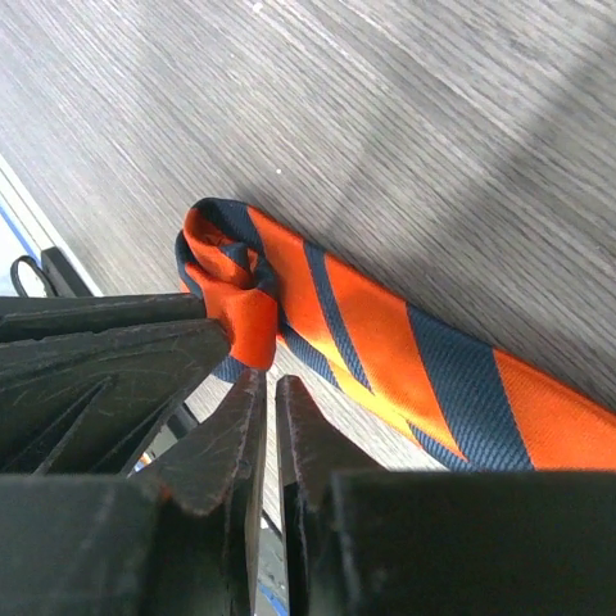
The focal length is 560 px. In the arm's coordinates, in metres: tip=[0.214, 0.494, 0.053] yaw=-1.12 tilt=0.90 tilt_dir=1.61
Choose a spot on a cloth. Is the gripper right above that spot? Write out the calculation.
Cloth: at (485, 411)
Going straight down, the gripper lands at: (341, 343)
Gap right in the picture: about 0.047 m
Gap up in the picture: about 0.006 m, ignoring height (the point only appears below the landing spot because of the viewpoint)
Picture right, in the arm's axes = (cos(yaw), sin(yaw)) = (cos(-1.12), sin(-1.12)) = (0.436, -0.900)
Picture up, in the arm's axes = (-sin(yaw), cos(yaw)) = (0.900, 0.436)
Move = gap right * picture right + gap up * picture up = 0.047 * (0.436, -0.900) + 0.006 * (0.900, 0.436) = (0.026, -0.040) m
Target = tip + move = (0.214, 0.494) + (0.026, -0.040) = (0.240, 0.454) m
Length of the move = sqrt(0.026^2 + (-0.040)^2) = 0.048 m
Lined up (within 0.02 m)? 0.048 >= 0.02, so no
